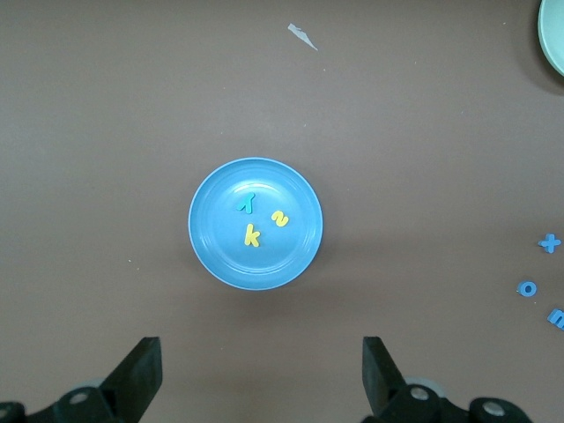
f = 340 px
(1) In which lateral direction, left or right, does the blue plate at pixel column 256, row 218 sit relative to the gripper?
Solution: left
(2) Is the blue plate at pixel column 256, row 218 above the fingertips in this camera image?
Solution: yes
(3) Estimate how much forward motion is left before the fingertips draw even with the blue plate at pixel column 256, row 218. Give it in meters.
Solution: 0.359 m
